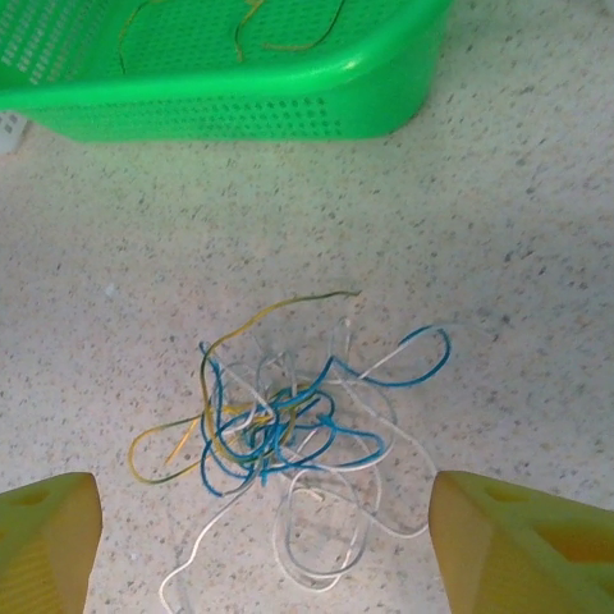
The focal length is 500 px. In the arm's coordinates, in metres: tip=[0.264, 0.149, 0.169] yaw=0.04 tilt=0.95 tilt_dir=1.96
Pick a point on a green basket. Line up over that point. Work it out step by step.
Green basket: at (301, 79)
Spot straight below the gripper: (416, 516)
Error right in the picture ~ -0.006 m
Error up in the picture ~ 0.167 m
Picture right, in the arm's axes = (cos(yaw), sin(yaw)) = (cos(0.04), sin(0.04)) = (0.999, 0.040)
Picture up, in the arm's axes = (-sin(yaw), cos(yaw)) = (-0.040, 0.999)
Move = error right * picture right + error up * picture up = -0.006 * (0.999, 0.040) + 0.167 * (-0.040, 0.999) = (-0.013, 0.167) m
Goal = tip + move = (0.264, 0.149) + (-0.013, 0.167) = (0.251, 0.316) m
Distance to move = sqrt((-0.013)**2 + 0.167**2) = 0.168 m
Lined up before the move (within 0.02 m)? 0.168 >= 0.02, so no
